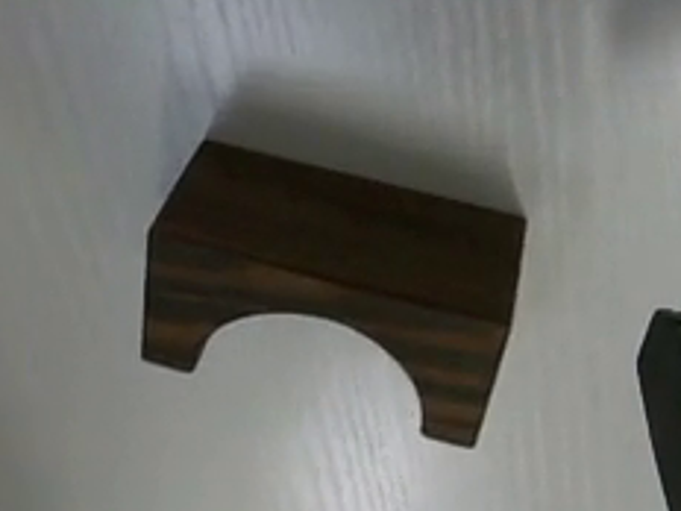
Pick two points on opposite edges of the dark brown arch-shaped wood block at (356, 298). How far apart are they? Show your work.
Real span ≈ 5.8 cm
Edges: (149, 248), (505, 334)
Span in the image = √((505 − 149)² + (334 − 248)²) = 366 px
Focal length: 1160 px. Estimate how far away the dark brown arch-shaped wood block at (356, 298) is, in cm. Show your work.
Distance from the camera = focal length × real span ÷ span in the image = 1160 × 5.8 ÷ 366 = 18.4 cm
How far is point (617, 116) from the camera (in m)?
0.186
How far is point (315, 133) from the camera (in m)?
0.201
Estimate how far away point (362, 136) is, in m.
0.199
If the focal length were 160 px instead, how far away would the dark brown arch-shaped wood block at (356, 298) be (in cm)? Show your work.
Distance from the camera = focal length × real span ÷ span in the image = 160 × 5.8 ÷ 366 = 2.5 cm
